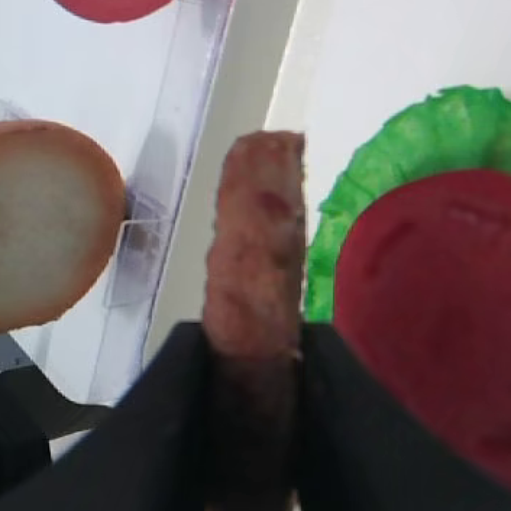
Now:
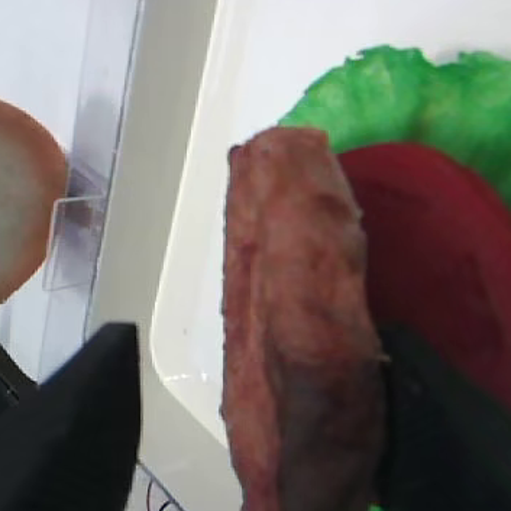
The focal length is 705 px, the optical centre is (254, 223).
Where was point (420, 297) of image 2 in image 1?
[498, 305]
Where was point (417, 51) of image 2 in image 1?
[497, 91]
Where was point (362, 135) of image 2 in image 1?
[438, 164]
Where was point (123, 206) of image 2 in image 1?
[188, 228]
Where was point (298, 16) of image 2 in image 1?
[367, 60]
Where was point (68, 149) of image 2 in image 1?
[127, 176]
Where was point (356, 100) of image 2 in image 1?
[435, 132]
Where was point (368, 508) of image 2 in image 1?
on the gripper
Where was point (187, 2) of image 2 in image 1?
[260, 44]
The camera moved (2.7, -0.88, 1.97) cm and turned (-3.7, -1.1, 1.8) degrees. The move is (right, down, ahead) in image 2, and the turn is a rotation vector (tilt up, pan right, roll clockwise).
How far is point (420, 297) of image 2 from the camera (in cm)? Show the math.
Same point in image 1: (498, 305)
Lens distortion: small
Without the rotation = (498, 305) rotated by (3.7, 1.1, -1.8) degrees = (514, 252)
Parallax in x = 514 − 420 = 94 px
Pixels from centre = 514 − 254 = 260 px
Depth = (focal length × move right − pixels from centre × move ahead) / parallax = (705 × 2.7 − 260 × 1.97) / 94 = (1903.5 − 512.2) / 94 = 1391.3 / 94 = 14.8 cm
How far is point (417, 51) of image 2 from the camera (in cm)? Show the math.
Same point in image 1: (497, 91)
Lens distortion: small
Without the rotation = (497, 91) rotated by (3.7, 1.1, -1.8) degrees = (511, 34)
Parallax in x = 511 − 417 = 94 px
Pixels from centre = 511 − 254 = 257 px
Depth = (focal length × move right − pixels from centre × move ahead) / parallax = (705 × 2.7 − 257 × 1.97) / 94 = (1903.5 − 506.29) / 94 = 1397.21 / 94 = 14.9 cm
